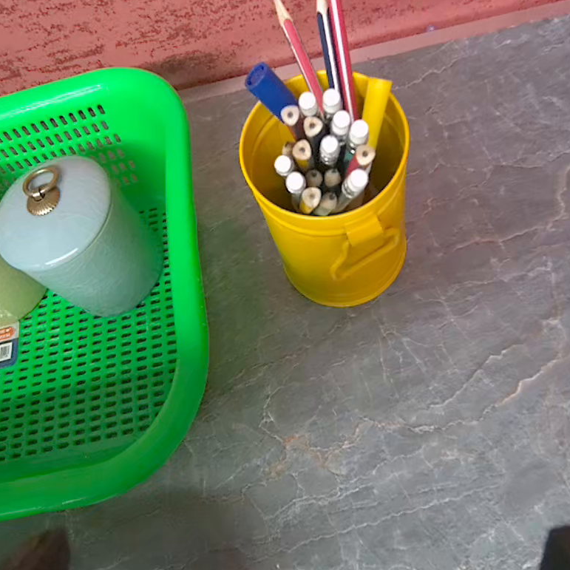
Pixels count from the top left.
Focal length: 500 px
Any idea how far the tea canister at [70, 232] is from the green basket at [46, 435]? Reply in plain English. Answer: The real-world distance between the tea canister at [70, 232] and the green basket at [46, 435] is approximately 142 mm.
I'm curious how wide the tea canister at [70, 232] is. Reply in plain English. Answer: To fit around the tea canister at [70, 232], the fingers should spread 76 mm.
